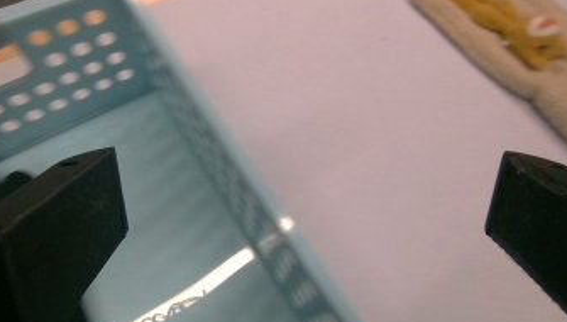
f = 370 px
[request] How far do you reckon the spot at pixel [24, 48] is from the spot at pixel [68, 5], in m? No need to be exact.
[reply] 0.03 m
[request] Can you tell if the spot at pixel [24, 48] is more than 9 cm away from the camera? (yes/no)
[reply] Yes
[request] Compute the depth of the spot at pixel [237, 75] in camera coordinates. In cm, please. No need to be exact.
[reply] 28 cm
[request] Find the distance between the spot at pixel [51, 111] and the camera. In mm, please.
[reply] 232 mm
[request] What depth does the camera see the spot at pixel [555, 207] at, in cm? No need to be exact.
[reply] 7 cm
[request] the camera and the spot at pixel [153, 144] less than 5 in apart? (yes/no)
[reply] No
